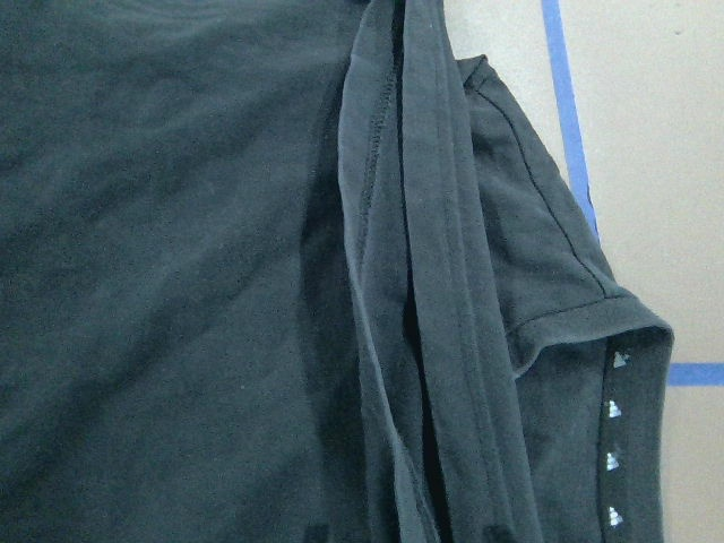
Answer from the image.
Which is closer to where the photo was taken from, the point at column 474, row 61 or the point at column 310, row 264? Tell me briefly.
The point at column 310, row 264.
Need depth of the point at column 172, row 475 from the camera. Tell me briefly.
Looks like 18.0 cm.
Could you estimate how far the point at column 491, row 216 is from the camera? Tell me briefly.
Close to 22.7 cm.
Please report the distance between the lens and the point at column 246, row 398. Tell me briefly.
Looks like 19.1 cm.
How far is the point at column 221, row 359 from me, looking through this camera? Tell me briefly.
The camera is 19.4 cm from the point at column 221, row 359.
Estimate the distance that separates the point at column 491, row 216 and the point at column 246, row 398. Tell me briefly.
That's roughly 12.6 cm.
Checking: how far is the point at column 424, row 363 from my camera right now? Tell me briefly.
Around 20.0 cm.
